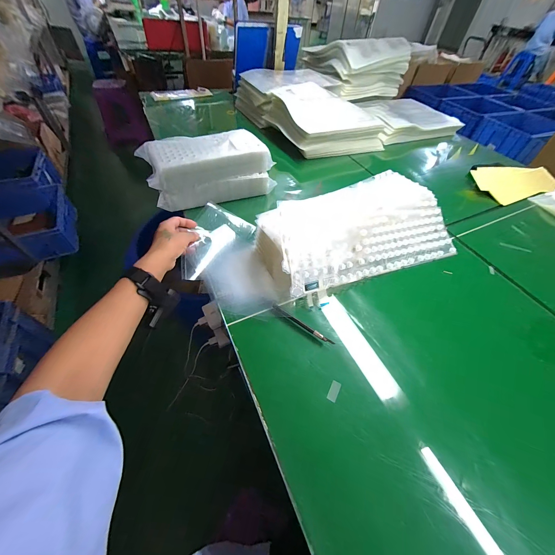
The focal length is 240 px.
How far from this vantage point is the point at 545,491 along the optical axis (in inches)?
32.83

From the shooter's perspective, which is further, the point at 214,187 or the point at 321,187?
the point at 321,187

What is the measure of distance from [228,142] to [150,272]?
0.362 metres

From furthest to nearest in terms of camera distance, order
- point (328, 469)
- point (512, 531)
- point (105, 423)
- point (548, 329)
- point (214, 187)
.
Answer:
point (512, 531) > point (548, 329) > point (214, 187) > point (328, 469) > point (105, 423)

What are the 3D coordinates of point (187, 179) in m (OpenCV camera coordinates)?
(-0.204, -0.224, 0.539)

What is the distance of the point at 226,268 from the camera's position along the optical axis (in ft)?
1.519

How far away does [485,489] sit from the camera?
101.4cm

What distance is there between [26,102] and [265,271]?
2.508 meters

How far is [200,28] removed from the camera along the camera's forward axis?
152.0 centimetres

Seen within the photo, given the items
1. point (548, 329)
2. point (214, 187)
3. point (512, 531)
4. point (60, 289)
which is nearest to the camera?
point (214, 187)

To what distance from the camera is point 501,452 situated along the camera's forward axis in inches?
37.87

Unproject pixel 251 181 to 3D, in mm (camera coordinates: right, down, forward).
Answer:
(-67, -243, 600)

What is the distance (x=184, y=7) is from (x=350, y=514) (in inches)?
91.62

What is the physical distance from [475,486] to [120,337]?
5.116ft

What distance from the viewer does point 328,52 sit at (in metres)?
1.001

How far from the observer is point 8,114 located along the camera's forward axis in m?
1.310

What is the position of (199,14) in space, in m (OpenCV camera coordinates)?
(-0.487, -1.635, 1.474)

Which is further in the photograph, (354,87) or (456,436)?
(456,436)

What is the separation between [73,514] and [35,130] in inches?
105.92

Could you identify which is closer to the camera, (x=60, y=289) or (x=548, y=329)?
(x=548, y=329)

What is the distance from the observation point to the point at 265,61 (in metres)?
1.068

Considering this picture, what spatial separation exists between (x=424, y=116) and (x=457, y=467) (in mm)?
1613

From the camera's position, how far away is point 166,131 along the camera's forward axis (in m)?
1.096
